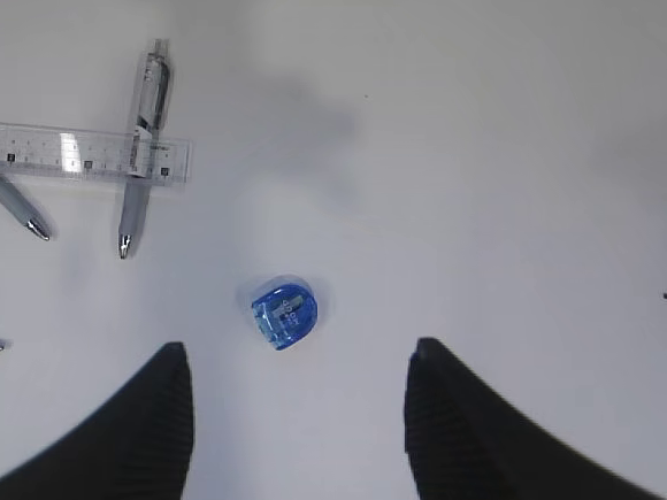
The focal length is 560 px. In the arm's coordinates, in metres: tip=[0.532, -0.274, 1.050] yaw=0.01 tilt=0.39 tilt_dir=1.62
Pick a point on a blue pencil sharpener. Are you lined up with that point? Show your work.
Blue pencil sharpener: at (284, 312)
Where the gripper would land: (294, 261)
Error right in the image: about -0.006 m
Error up in the image: about -0.032 m
Image right, in the arm's axes = (cos(yaw), sin(yaw)) = (cos(0.01), sin(0.01)) = (1.000, 0.010)
Image up, in the arm's axes = (-sin(yaw), cos(yaw)) = (-0.010, 1.000)
Move = error right * image right + error up * image up = -0.006 * (1.000, 0.010) + (-0.032) * (-0.010, 1.000) = (-0.006, -0.032) m
Target = tip + move = (0.532, -0.274) + (-0.006, -0.032) = (0.526, -0.306) m
Length of the move = sqrt((-0.006)^2 + (-0.032)^2) = 0.033 m
Lined up (within 0.02 m)? 0.033 >= 0.02, so no
